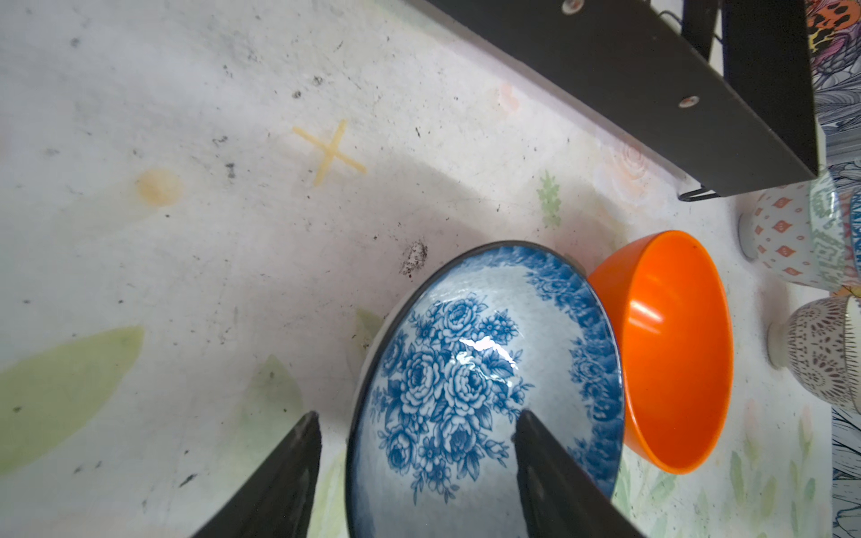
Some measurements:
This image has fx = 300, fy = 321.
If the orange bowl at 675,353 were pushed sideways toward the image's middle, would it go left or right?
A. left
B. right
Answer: A
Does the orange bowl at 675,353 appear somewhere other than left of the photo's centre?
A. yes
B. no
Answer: A
